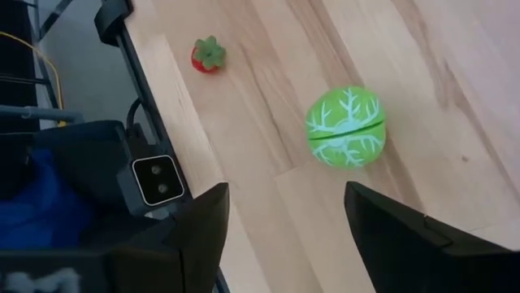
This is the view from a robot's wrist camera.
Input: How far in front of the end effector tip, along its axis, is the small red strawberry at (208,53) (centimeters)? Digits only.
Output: 13.8
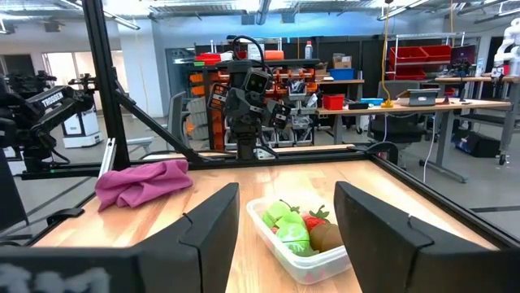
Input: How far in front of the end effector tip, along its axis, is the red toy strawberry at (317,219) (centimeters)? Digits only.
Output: 24.7
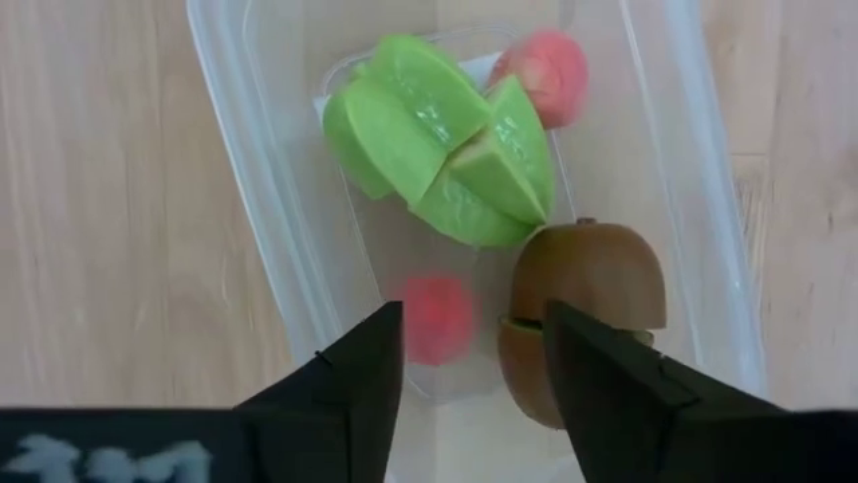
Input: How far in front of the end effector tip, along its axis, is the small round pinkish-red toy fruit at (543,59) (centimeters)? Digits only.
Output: 4.6
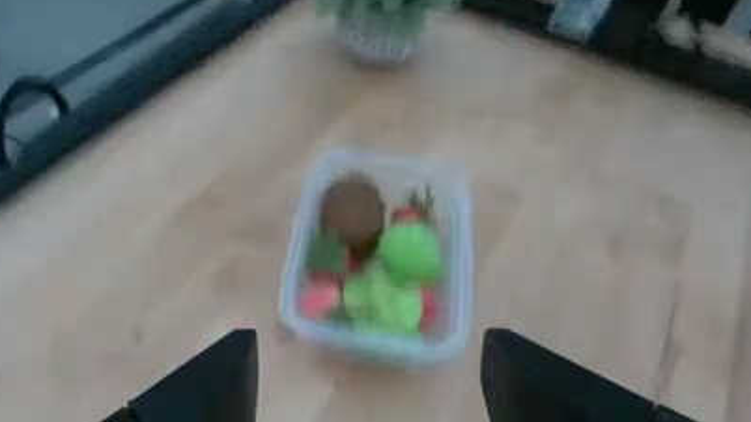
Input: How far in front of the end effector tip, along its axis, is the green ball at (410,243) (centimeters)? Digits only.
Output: 30.6
